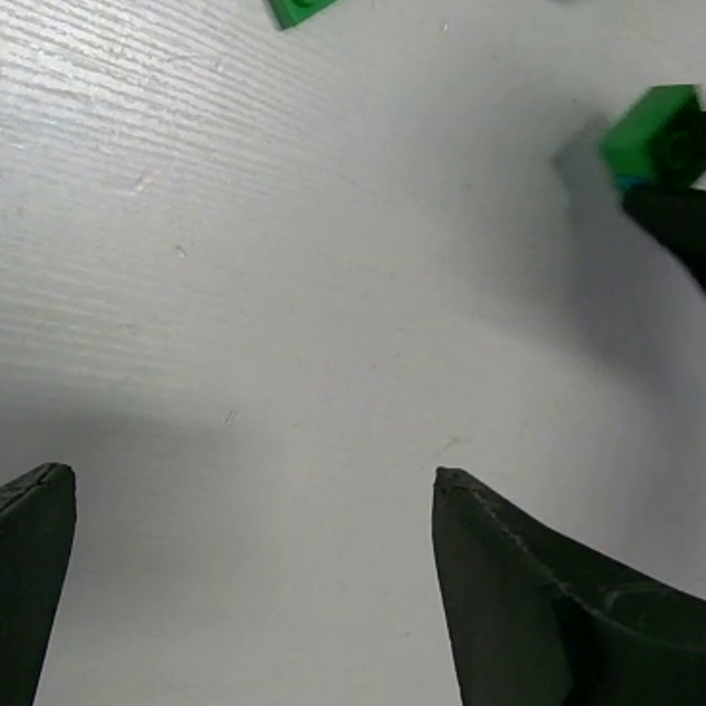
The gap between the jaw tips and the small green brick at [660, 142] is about 20 centimeters.
